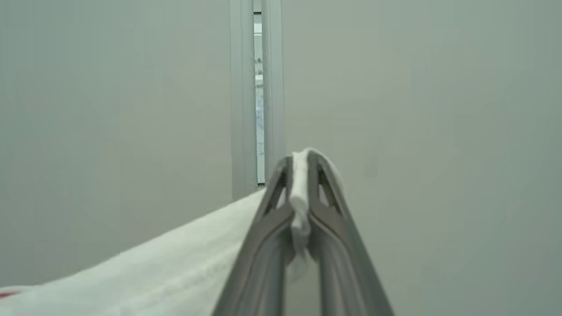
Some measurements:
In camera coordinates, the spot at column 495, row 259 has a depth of 48.6 cm.
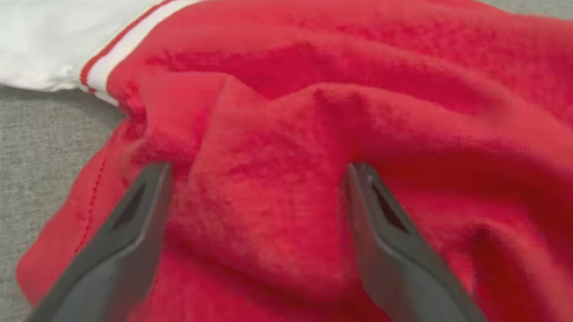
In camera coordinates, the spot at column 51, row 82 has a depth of 14.5 cm.
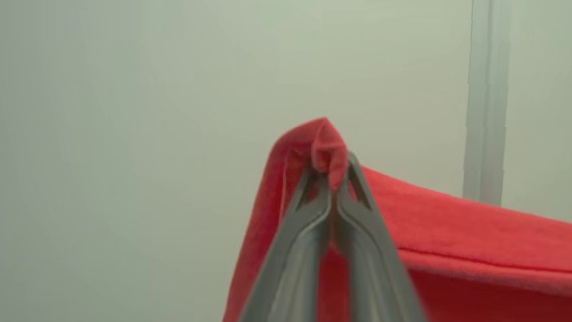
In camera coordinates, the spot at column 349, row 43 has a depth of 42.5 cm.
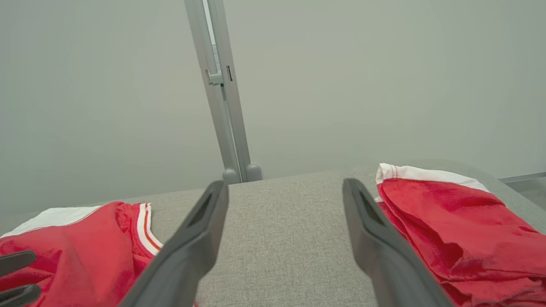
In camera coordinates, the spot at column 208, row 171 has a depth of 77.6 cm.
